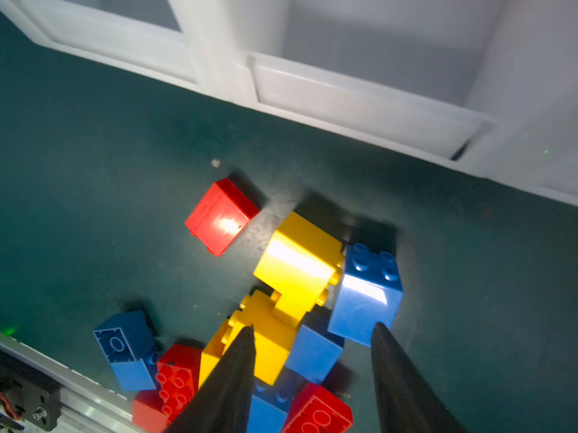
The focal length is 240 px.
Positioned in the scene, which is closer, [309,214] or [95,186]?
[309,214]

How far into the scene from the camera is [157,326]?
231 millimetres

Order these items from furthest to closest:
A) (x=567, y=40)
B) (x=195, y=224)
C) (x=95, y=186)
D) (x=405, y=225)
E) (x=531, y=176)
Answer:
(x=95, y=186), (x=195, y=224), (x=405, y=225), (x=531, y=176), (x=567, y=40)

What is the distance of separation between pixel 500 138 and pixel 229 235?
0.475 ft

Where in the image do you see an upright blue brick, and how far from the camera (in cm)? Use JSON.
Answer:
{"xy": [367, 296], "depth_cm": 13.0}

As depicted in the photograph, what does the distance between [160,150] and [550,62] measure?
7.91 inches

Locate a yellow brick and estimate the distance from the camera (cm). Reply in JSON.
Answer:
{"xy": [299, 262], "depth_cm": 13.6}

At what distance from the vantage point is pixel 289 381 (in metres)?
0.185

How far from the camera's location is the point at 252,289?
0.190 metres

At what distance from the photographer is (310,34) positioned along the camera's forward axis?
0.124 meters

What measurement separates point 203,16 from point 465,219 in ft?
0.508

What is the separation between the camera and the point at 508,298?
0.456ft

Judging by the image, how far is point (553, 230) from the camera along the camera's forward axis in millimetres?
122

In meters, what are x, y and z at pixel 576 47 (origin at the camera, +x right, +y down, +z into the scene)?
(0.079, -0.043, 0.058)

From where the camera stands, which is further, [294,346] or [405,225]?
[294,346]

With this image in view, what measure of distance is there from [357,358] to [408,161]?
0.455 ft

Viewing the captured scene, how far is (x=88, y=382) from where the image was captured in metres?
0.288

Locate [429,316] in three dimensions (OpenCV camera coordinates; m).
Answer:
(0.092, 0.061, 0.156)

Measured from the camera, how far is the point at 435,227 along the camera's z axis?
0.139 m
